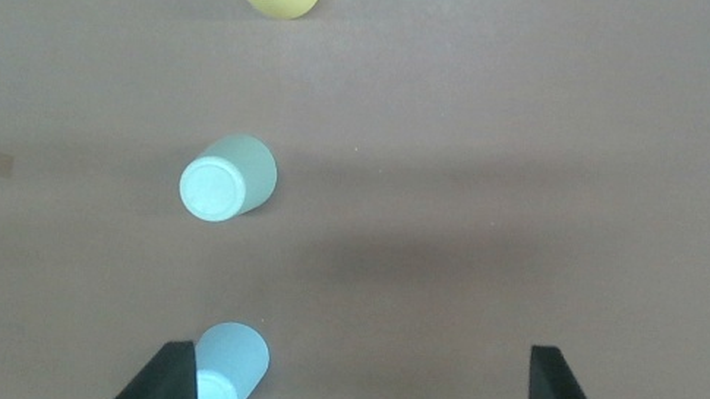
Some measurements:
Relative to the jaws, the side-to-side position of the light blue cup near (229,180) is 13.4cm to the left.
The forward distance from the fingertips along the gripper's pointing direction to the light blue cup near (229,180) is 31.1cm.
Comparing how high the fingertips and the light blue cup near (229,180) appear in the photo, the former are lower.
